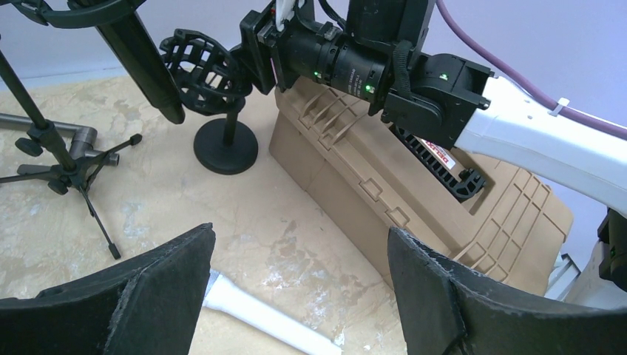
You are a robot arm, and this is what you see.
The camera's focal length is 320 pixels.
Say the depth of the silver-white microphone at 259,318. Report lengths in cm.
~42.7 cm
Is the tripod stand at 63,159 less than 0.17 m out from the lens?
No
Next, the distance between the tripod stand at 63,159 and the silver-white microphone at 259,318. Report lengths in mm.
~309 mm
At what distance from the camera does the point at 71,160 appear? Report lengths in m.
~0.382 m
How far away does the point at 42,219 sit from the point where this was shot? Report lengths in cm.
~41.9 cm
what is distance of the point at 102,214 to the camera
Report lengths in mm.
~447 mm
